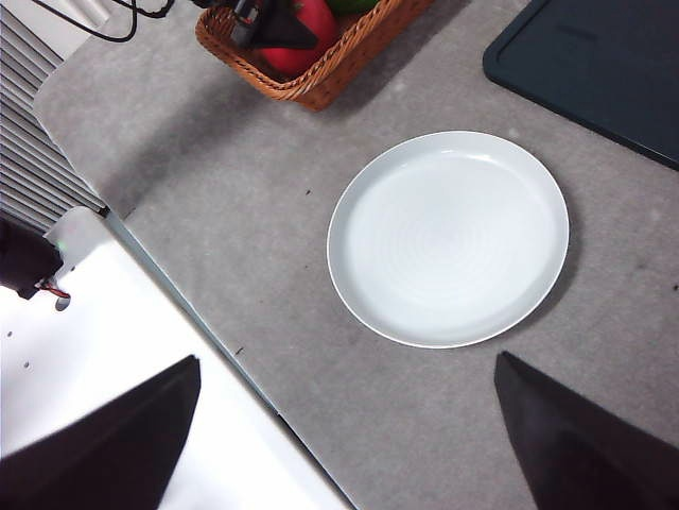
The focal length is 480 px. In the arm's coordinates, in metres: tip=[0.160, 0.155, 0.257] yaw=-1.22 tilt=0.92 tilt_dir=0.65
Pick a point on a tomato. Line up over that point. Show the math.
Tomato: pixel (319, 26)
Where the gripper would land: (474, 459)
Gap right in the picture ≈ -0.094 m
Gap up in the picture ≈ 0.388 m
Picture right, in the arm's axes = (cos(yaw), sin(yaw)) = (cos(-1.22), sin(-1.22)) = (0.344, -0.939)
Picture up, in the arm's axes = (-sin(yaw), cos(yaw)) = (0.939, 0.344)
Move = gap right × picture right + gap up × picture up = -0.094 × (0.344, -0.939) + 0.388 × (0.939, 0.344) = (0.332, 0.222) m
New position = tip + move = (0.160, 0.155) + (0.332, 0.222) = (0.492, 0.377) m
Distance to move = √(0.332² + 0.222²) = 0.399 m
Already lined up (within 0.02 m)? 0.399 ≥ 0.02, so no
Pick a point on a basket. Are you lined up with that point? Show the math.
Basket: pixel (351, 58)
Where the gripper would land: (474, 459)
Gap right in the picture ≈ -0.068 m
Gap up in the picture ≈ 0.352 m
Picture right, in the arm's axes = (cos(yaw), sin(yaw)) = (cos(-1.22), sin(-1.22)) = (0.344, -0.939)
Picture up, in the arm's axes = (-sin(yaw), cos(yaw)) = (0.939, 0.344)
Move = gap right × picture right + gap up × picture up = -0.068 × (0.344, -0.939) + 0.352 × (0.939, 0.344) = (0.307, 0.185) m
New position = tip + move = (0.160, 0.155) + (0.307, 0.185) = (0.467, 0.340) m
Distance to move = √(0.307² + 0.185²) = 0.358 m
Lined up (within 0.02 m)? 0.358 ≥ 0.02, so no
